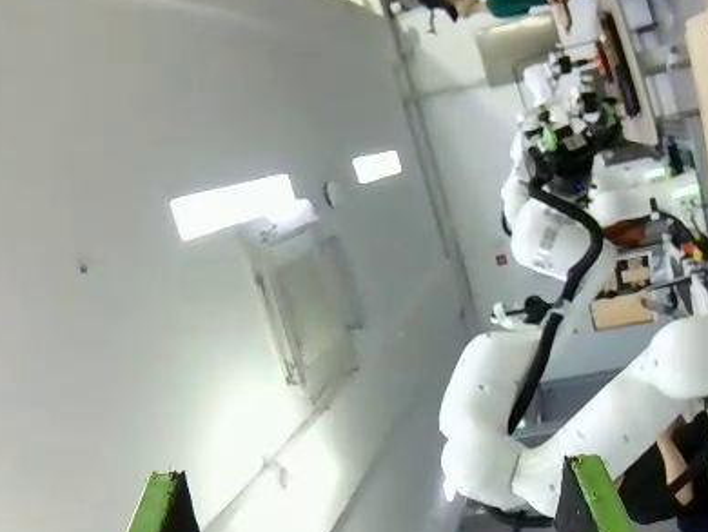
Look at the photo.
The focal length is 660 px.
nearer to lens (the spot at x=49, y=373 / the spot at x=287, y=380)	the spot at x=49, y=373
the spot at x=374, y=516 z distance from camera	3.64 m
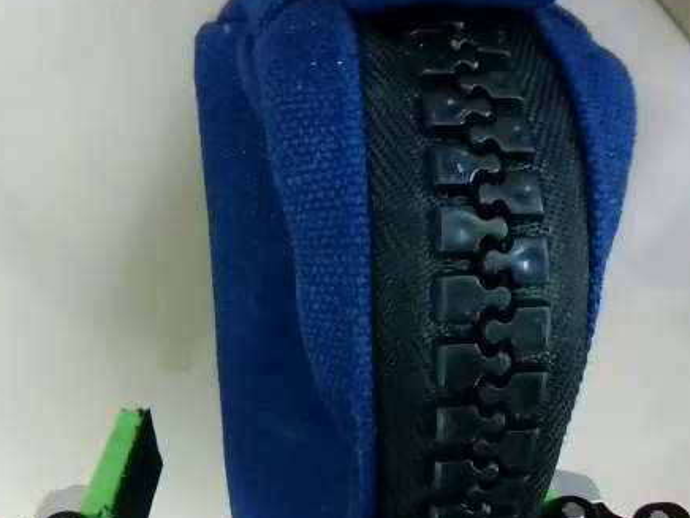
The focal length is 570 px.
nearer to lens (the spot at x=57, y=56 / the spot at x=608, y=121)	the spot at x=608, y=121
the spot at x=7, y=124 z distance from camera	0.13 m
